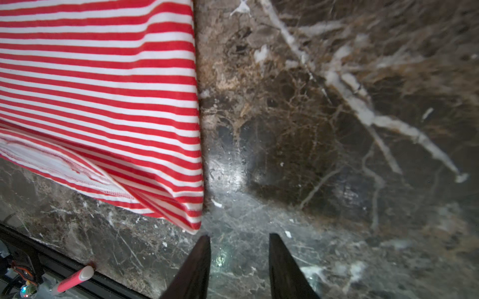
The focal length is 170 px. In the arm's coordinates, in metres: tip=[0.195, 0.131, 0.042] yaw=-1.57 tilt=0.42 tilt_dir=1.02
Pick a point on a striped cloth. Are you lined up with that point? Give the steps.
Striped cloth: at (100, 121)
Going straight down, the gripper lands at: (254, 209)
Offset right in the image ≈ -0.145 m
Offset up in the image ≈ 0.056 m
Image right, in the arm's axes = (cos(yaw), sin(yaw)) = (cos(-1.57), sin(-1.57)) = (0.001, -1.000)
Image up, in the arm's axes = (-sin(yaw), cos(yaw)) = (1.000, 0.001)
Move = offset right · image right + offset up · image up = -0.145 · (0.001, -1.000) + 0.056 · (1.000, 0.001) = (0.056, 0.145) m
New position = tip + move = (0.195, 0.131) + (0.056, 0.145) = (0.251, 0.276) m
Distance to move = √(0.056² + 0.145²) = 0.155 m
Lined up (within 0.02 m)? 0.155 ≥ 0.02, so no
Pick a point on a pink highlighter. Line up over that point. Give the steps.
Pink highlighter: at (80, 276)
Going straight down, the gripper lands at: (254, 209)
Offset right in the image ≈ -0.226 m
Offset up in the image ≈ -0.134 m
Image right, in the arm's axes = (cos(yaw), sin(yaw)) = (cos(-1.57), sin(-1.57)) = (0.001, -1.000)
Image up, in the arm's axes = (-sin(yaw), cos(yaw)) = (1.000, 0.001)
Move = offset right · image right + offset up · image up = -0.226 · (0.001, -1.000) + (-0.134) · (1.000, 0.001) = (-0.134, 0.226) m
New position = tip + move = (0.195, 0.131) + (-0.134, 0.226) = (0.061, 0.357) m
Distance to move = √((-0.134)² + 0.226²) = 0.263 m
Lined up before moving (within 0.02 m)? 0.263 ≥ 0.02, so no
